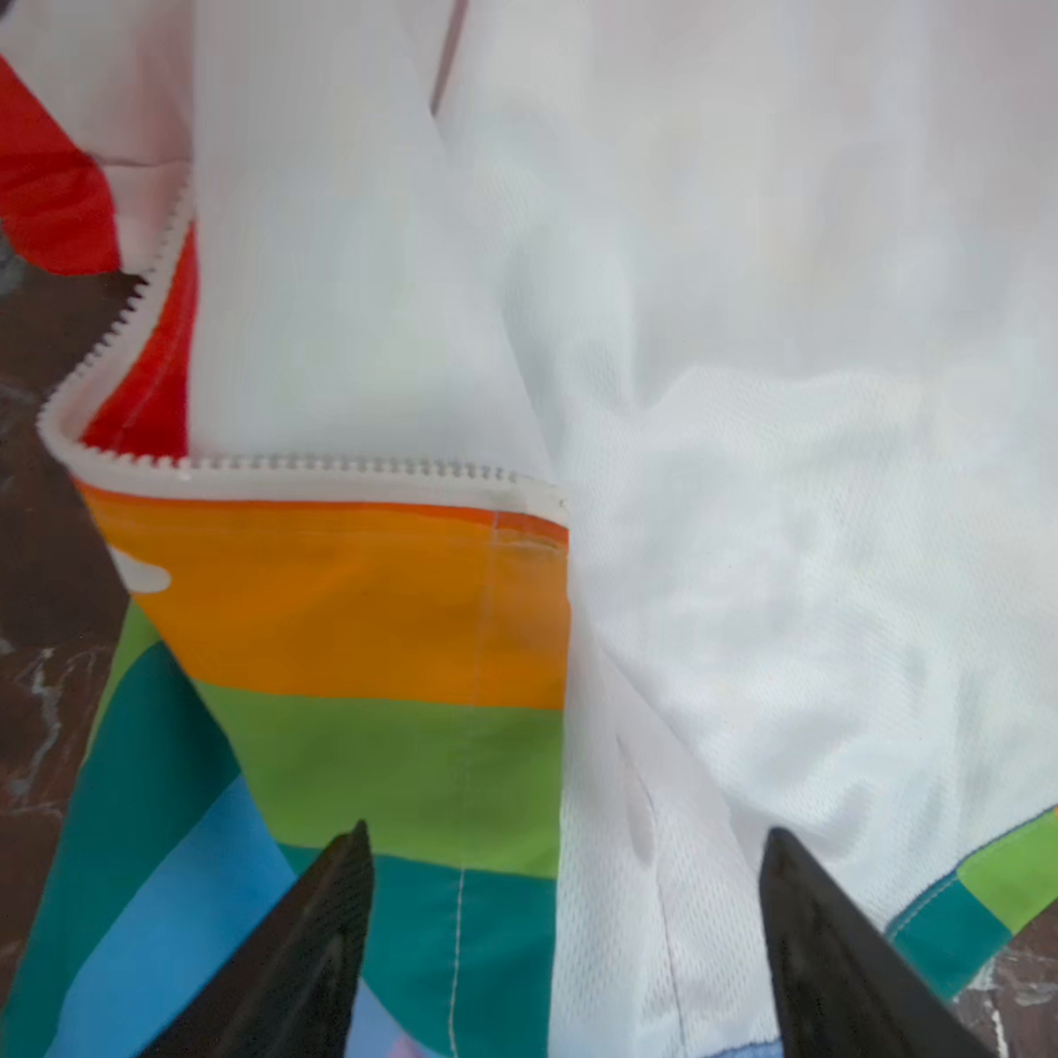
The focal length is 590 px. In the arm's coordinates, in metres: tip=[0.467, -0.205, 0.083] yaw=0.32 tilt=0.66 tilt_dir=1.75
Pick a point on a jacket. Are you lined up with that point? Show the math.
Jacket: at (767, 413)
Going straight down, the gripper lands at: (533, 812)
Error right in the image ≈ 0.059 m
Error up in the image ≈ 0.087 m
Image right, in the arm's axes = (cos(yaw), sin(yaw)) = (cos(0.32), sin(0.32)) = (0.949, 0.315)
Image up, in the arm's axes = (-sin(yaw), cos(yaw)) = (-0.315, 0.949)
Move = error right × image right + error up × image up = 0.059 × (0.949, 0.315) + 0.087 × (-0.315, 0.949) = (0.029, 0.101) m
Goal = tip + move = (0.467, -0.205) + (0.029, 0.101) = (0.496, -0.104) m
Distance to move = √(0.029² + 0.101²) = 0.105 m
Lined up (within 0.02 m)? 0.105 ≥ 0.02, so no
